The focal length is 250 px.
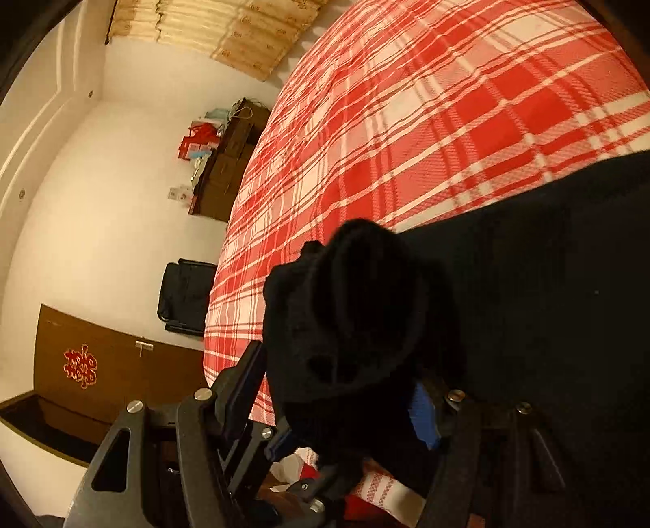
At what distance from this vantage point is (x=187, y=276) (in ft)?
5.906

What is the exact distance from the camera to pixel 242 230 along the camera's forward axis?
0.532 meters

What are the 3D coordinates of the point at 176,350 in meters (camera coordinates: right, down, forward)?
(-1.173, 0.558, 1.626)

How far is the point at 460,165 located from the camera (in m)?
0.127

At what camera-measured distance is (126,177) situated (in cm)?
165.6

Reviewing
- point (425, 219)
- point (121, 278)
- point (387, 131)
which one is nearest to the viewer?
point (425, 219)

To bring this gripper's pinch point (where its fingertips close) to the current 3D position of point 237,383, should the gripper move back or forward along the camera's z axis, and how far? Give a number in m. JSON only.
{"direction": "back", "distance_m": 0.047}

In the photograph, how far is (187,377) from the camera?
161.0 centimetres

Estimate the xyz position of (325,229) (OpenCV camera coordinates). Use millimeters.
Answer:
(-2, -48, 241)

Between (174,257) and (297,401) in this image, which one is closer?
(297,401)

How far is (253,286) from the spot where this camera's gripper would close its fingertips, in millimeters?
274

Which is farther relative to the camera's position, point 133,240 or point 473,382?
point 133,240

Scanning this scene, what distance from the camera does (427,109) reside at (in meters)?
0.160

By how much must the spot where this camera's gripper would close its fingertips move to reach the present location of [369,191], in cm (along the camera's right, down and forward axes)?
(3.5, -11.0, 6.9)

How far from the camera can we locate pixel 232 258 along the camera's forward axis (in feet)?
1.735

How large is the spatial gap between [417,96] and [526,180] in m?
0.146

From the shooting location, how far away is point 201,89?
1.757 metres

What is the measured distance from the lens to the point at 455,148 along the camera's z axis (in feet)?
0.432

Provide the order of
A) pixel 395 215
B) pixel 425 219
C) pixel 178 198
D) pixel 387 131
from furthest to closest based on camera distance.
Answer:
pixel 178 198, pixel 387 131, pixel 395 215, pixel 425 219

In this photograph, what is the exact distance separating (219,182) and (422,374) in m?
1.957

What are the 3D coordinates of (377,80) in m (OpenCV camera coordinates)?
(0.063, -0.249, 0.235)

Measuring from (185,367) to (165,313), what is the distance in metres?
0.457

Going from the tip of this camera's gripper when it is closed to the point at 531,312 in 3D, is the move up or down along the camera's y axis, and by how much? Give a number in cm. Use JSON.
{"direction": "up", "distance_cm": 2.3}

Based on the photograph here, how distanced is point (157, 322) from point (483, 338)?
220.6 cm

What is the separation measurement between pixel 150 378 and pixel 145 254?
1029mm
